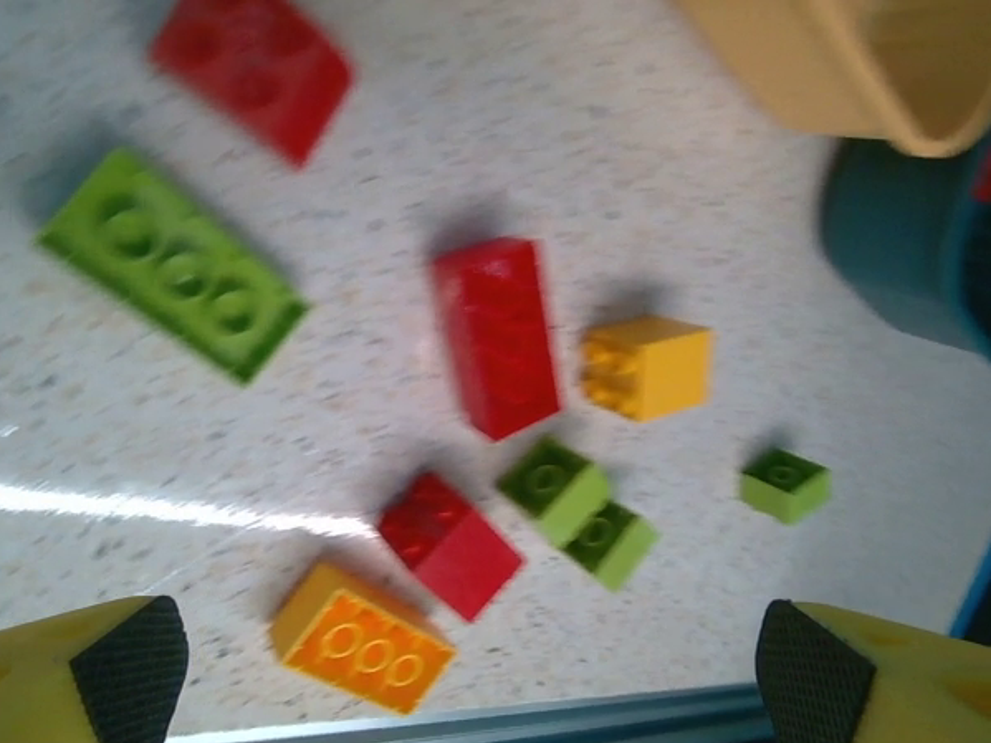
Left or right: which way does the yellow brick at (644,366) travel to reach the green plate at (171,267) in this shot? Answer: left
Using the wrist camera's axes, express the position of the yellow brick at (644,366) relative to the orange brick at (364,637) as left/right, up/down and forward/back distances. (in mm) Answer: 101 millimetres right, 95 millimetres up, 17 millimetres forward
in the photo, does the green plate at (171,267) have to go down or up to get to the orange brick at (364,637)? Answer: down
